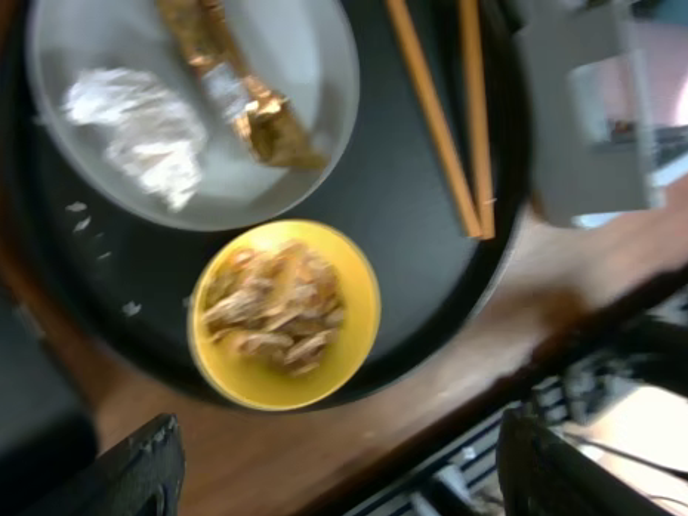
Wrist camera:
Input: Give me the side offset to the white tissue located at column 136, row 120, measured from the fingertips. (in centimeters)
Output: 11 centimeters to the left
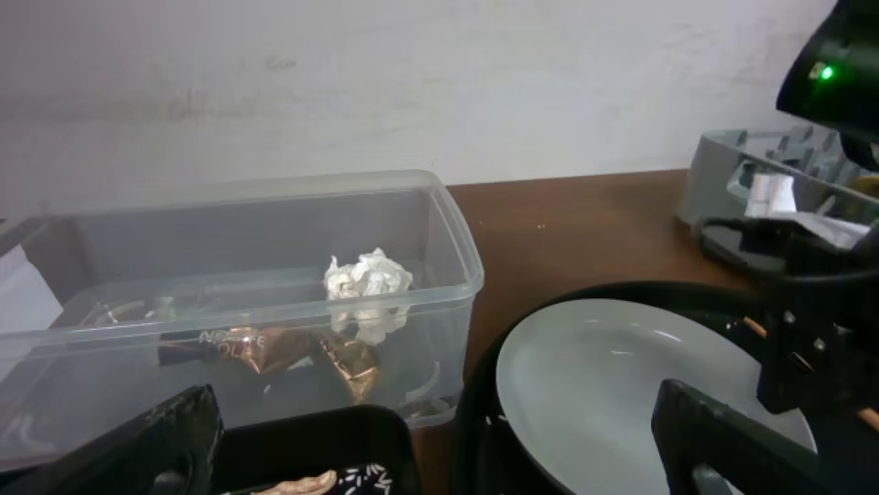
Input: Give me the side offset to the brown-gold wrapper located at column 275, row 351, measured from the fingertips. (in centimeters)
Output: 9 centimeters to the left
